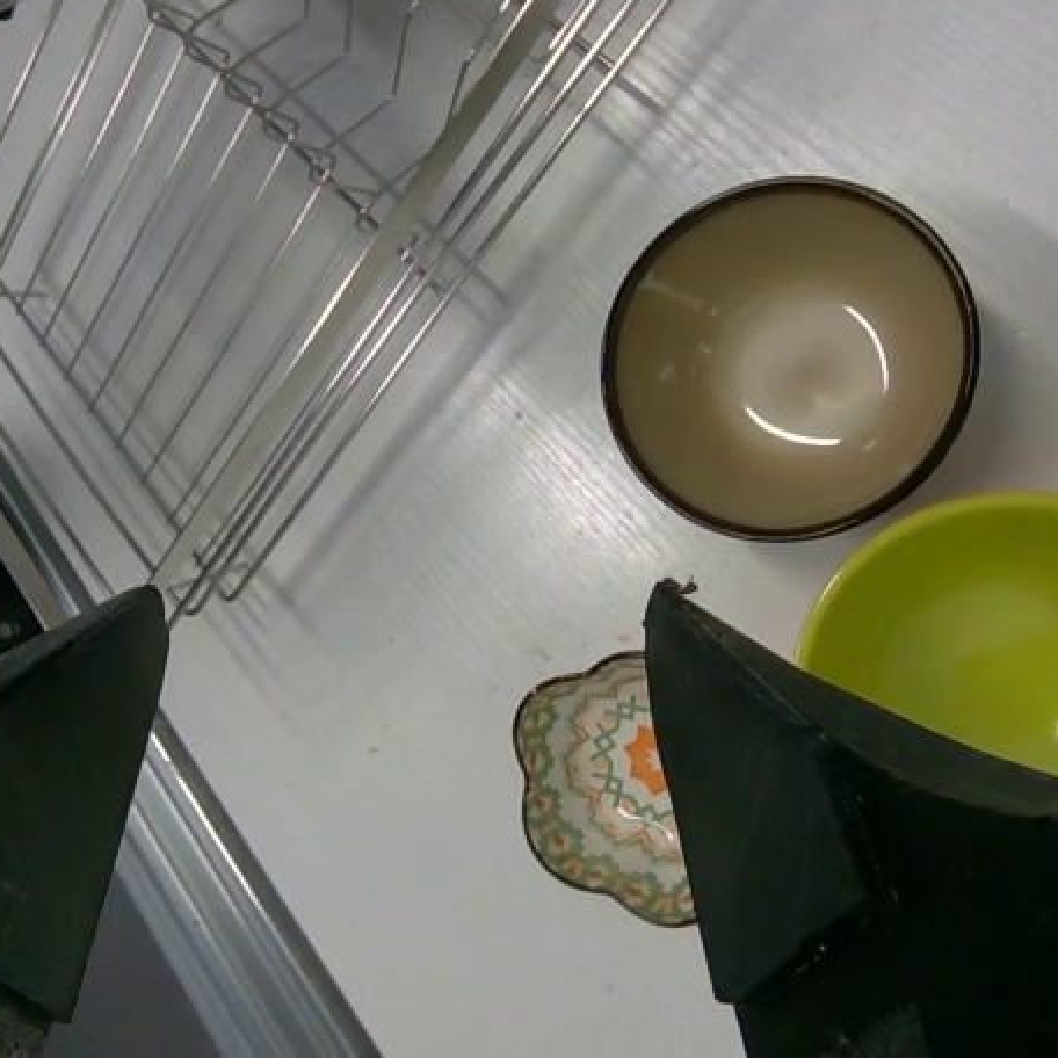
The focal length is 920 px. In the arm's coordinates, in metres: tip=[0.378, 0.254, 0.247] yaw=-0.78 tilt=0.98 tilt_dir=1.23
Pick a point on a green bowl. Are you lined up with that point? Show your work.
Green bowl: at (996, 618)
Spot straight below the gripper: (758, 535)
Offset right in the picture ≈ 0.078 m
Offset up in the picture ≈ -0.020 m
Picture right, in the arm's axes = (cos(yaw), sin(yaw)) = (cos(-0.78), sin(-0.78)) = (0.711, -0.703)
Picture up, in the arm's axes = (-sin(yaw), cos(yaw)) = (0.703, 0.711)
Move = offset right × picture right + offset up × picture up = 0.078 × (0.711, -0.703) + (-0.020) × (0.703, 0.711) = (0.041, -0.069) m
Goal = tip + move = (0.378, 0.254) + (0.041, -0.069) = (0.419, 0.185) m
Length of the move = √(0.041² + (-0.069)²) = 0.080 m
Lined up (within 0.02 m)? 0.080 ≥ 0.02, so no
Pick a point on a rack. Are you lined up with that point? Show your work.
Rack: at (200, 189)
Spot straight below the gripper: (758, 535)
Offset right in the picture ≈ -0.290 m
Offset up in the picture ≈ 0.178 m
Picture right, in the arm's axes = (cos(yaw), sin(yaw)) = (cos(-0.78), sin(-0.78)) = (0.711, -0.703)
Picture up, in the arm's axes = (-sin(yaw), cos(yaw)) = (0.703, 0.711)
Move = offset right × picture right + offset up × picture up = -0.290 × (0.711, -0.703) + 0.178 × (0.703, 0.711) = (-0.081, 0.330) m
Goal = tip + move = (0.378, 0.254) + (-0.081, 0.330) = (0.297, 0.584) m
Length of the move = √((-0.081)² + 0.330²) = 0.340 m
Lined up (within 0.02 m)? 0.340 ≥ 0.02, so no
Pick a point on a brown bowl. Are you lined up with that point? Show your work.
Brown bowl: at (790, 360)
Spot straight below the gripper: (758, 535)
Offset right in the picture ≈ 0.013 m
Offset up in the picture ≈ 0.064 m
Picture right, in the arm's axes = (cos(yaw), sin(yaw)) = (cos(-0.78), sin(-0.78)) = (0.711, -0.703)
Picture up, in the arm's axes = (-sin(yaw), cos(yaw)) = (0.703, 0.711)
Move = offset right × picture right + offset up × picture up = 0.013 × (0.711, -0.703) + 0.064 × (0.703, 0.711) = (0.054, 0.036) m
Goal = tip + move = (0.378, 0.254) + (0.054, 0.036) = (0.432, 0.290) m
Length of the move = √(0.054² + 0.036²) = 0.065 m
Lined up (within 0.02 m)? 0.065 ≥ 0.02, so no
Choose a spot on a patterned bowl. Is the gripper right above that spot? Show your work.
Patterned bowl: at (597, 808)
Spot straight below the gripper: (758, 535)
Offset right in the picture ≈ -0.061 m
Offset up in the picture ≈ -0.112 m
Picture right, in the arm's axes = (cos(yaw), sin(yaw)) = (cos(-0.78), sin(-0.78)) = (0.711, -0.703)
Picture up, in the arm's axes = (-sin(yaw), cos(yaw)) = (0.703, 0.711)
Move = offset right × picture right + offset up × picture up = -0.061 × (0.711, -0.703) + (-0.112) × (0.703, 0.711) = (-0.122, -0.037) m
Goal = tip + move = (0.378, 0.254) + (-0.122, -0.037) = (0.256, 0.217) m
Length of the move = √((-0.122)² + (-0.037)²) = 0.127 m
Lined up (within 0.02 m)? 0.127 ≥ 0.02, so no
